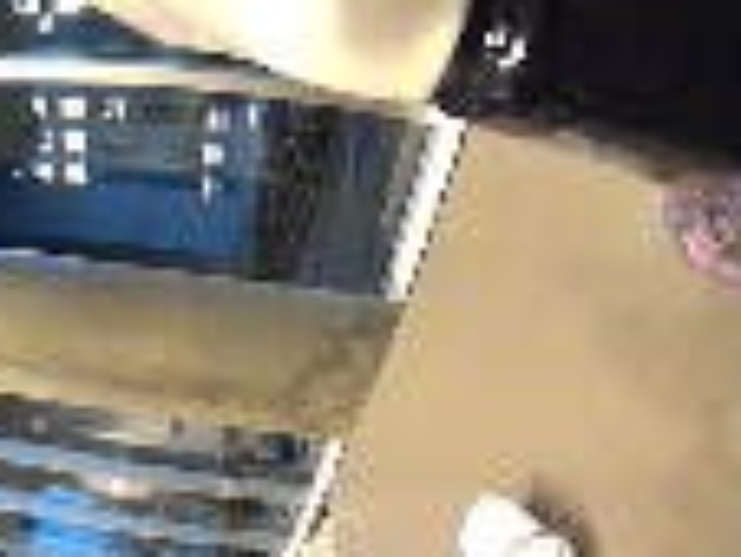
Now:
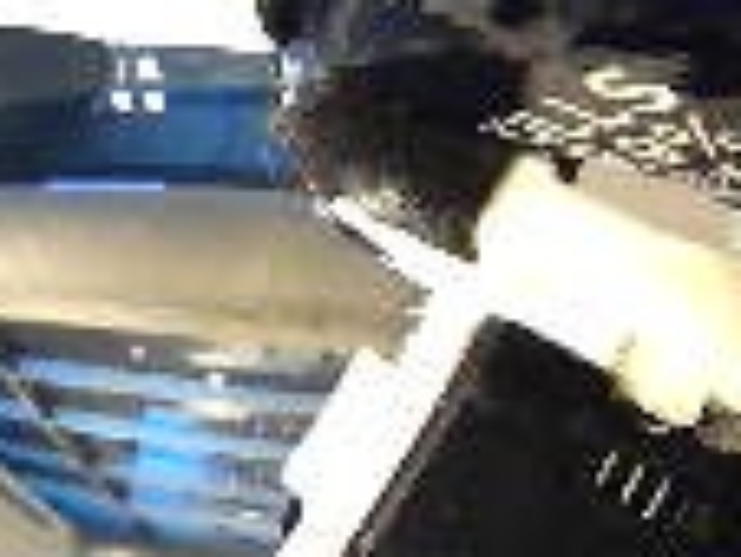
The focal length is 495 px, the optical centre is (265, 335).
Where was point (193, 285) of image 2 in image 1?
[97, 354]
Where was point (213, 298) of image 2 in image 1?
[115, 368]
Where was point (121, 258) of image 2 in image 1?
[27, 325]
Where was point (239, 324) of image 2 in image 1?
[140, 396]
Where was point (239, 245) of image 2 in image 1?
[142, 320]
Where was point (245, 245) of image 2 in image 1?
[149, 321]
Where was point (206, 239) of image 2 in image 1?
[112, 312]
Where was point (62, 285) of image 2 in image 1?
out of view
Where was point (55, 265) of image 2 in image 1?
out of view
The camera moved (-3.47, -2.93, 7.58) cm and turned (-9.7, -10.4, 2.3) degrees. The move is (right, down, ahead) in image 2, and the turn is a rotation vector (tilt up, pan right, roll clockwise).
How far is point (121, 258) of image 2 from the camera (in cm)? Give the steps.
Same point in image 1: (27, 325)
Lens distortion: too large to triangulate
Depth by eye ≈ 173.2 cm
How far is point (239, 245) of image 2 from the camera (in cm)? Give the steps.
Same point in image 1: (142, 320)
Lens distortion: small
Corrected for the turn = (142, 320) rotated by (9.7, 10.4, -2.3) degrees = (231, 239)
Shift in x = 231 − 239 = -8 px, too small to triangulate
Depth by eye ≈ 167.3 cm
